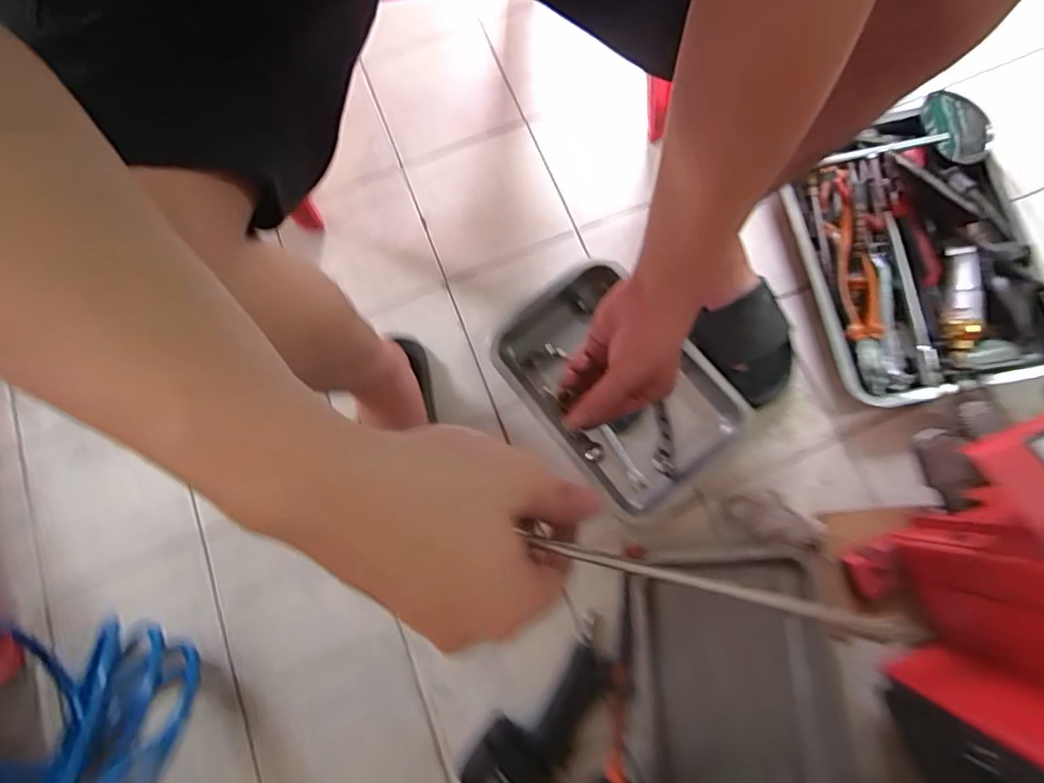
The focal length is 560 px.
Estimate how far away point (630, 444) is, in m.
0.697
